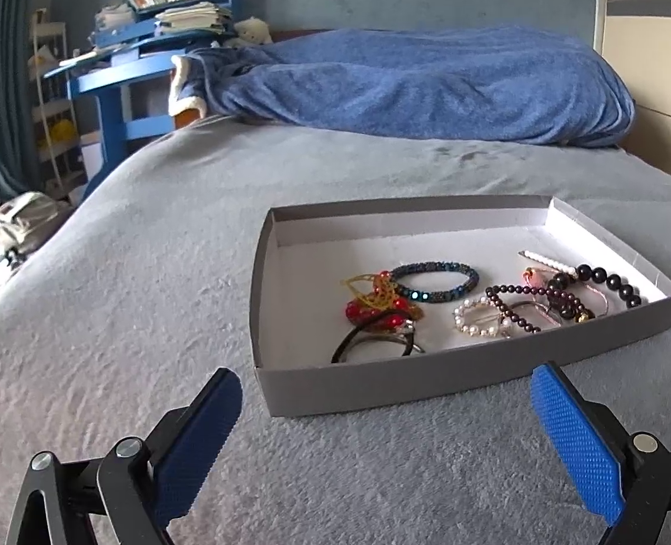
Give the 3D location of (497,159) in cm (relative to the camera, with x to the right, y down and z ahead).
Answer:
(30.2, -21.8, 61.5)

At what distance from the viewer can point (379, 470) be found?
141 mm

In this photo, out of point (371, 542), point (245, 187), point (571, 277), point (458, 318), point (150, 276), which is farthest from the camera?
point (245, 187)

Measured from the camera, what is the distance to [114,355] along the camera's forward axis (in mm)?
204

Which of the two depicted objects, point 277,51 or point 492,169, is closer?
point 492,169

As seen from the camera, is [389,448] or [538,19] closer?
[389,448]

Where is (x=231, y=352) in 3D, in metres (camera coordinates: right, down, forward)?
(-0.064, 0.048, 0.211)

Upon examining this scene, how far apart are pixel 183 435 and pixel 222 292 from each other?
19.5 cm

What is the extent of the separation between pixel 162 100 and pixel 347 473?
1974 mm

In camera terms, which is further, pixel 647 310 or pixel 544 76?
pixel 544 76

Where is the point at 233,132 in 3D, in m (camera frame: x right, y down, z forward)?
(-0.254, -0.334, 0.810)

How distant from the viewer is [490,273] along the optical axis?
10.63 inches

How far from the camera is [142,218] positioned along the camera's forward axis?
0.387 meters

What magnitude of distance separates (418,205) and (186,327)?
221mm

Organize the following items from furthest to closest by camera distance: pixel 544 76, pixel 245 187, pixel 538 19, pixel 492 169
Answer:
pixel 538 19 → pixel 544 76 → pixel 492 169 → pixel 245 187

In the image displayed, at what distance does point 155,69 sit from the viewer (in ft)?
3.694

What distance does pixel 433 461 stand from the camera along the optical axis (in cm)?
14.2

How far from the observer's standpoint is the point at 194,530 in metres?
0.115

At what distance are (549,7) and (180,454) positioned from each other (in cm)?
220.3

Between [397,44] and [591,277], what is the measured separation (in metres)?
1.059

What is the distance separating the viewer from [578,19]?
1292 millimetres

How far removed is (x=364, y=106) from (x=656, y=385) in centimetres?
90.0

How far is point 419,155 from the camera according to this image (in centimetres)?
60.4
